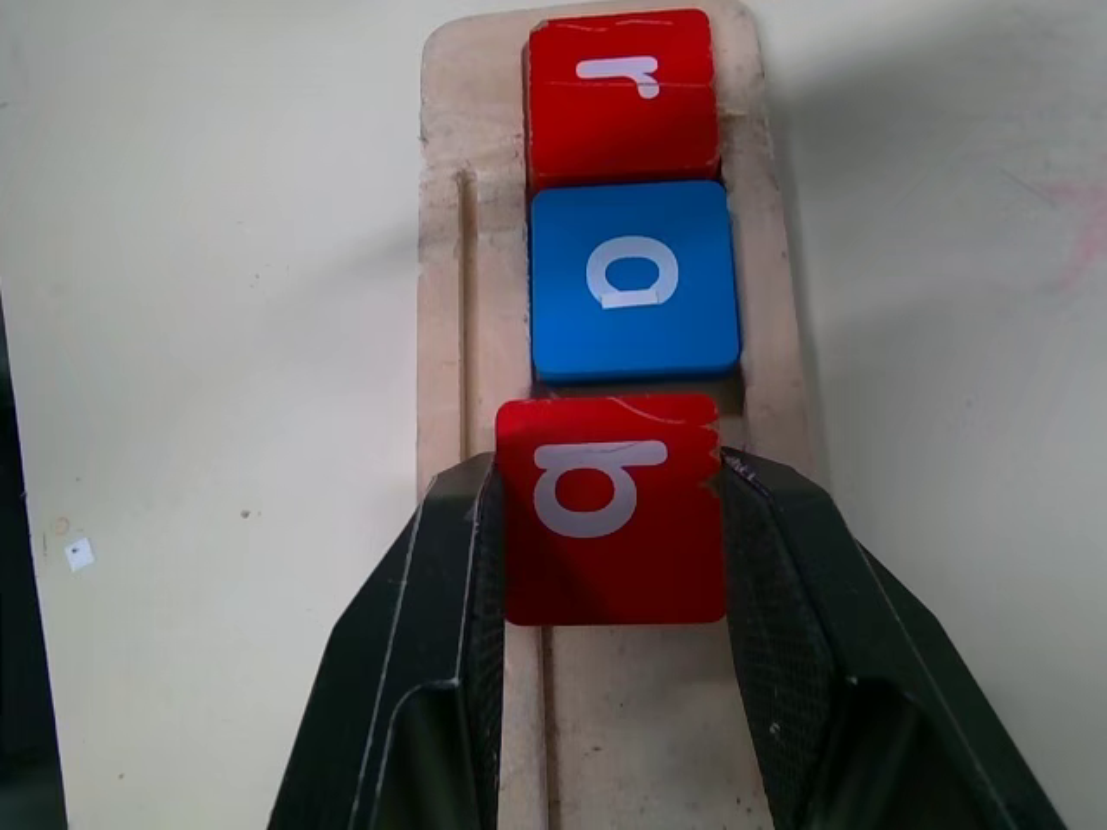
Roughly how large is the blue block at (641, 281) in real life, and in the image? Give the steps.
Physical span ≈ 3.4 cm
Endpoints: (532, 287), (734, 276)
Span in the image = sqrt((734 - 532)^2 + (287 - 276)^2) = 202 px
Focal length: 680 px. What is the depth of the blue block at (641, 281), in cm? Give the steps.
Distance = focal length * physical span / span in the image = 680 * 3.4 / 202 = 11.4 cm
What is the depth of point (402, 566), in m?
0.07
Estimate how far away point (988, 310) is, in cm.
12.7
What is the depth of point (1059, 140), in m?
0.13
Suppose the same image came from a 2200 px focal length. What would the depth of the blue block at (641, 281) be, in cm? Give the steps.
Distance = focal length * physical span / span in the image = 2200 * 3.4 / 202 = 37.0 cm
